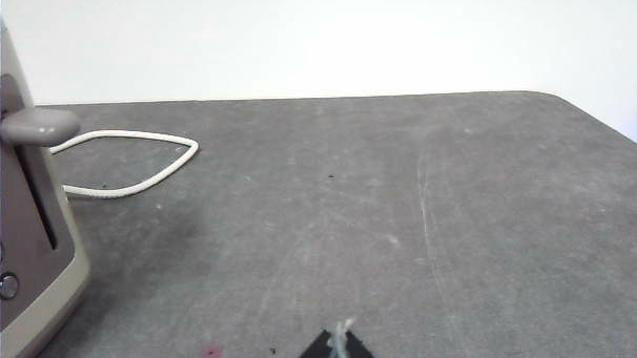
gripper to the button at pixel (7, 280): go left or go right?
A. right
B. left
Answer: B
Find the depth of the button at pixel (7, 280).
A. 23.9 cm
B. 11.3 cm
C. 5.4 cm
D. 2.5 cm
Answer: A
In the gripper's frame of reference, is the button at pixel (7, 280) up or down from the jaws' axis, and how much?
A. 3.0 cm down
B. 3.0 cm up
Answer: A
